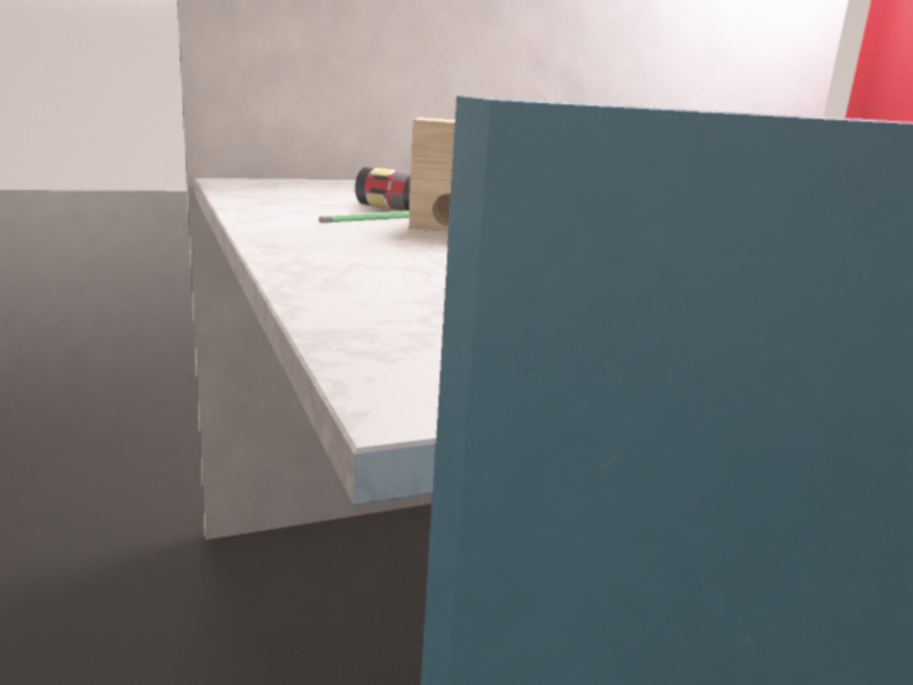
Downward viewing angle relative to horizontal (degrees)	19 degrees
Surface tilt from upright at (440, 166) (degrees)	0 degrees
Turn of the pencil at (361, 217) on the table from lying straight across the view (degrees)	36 degrees
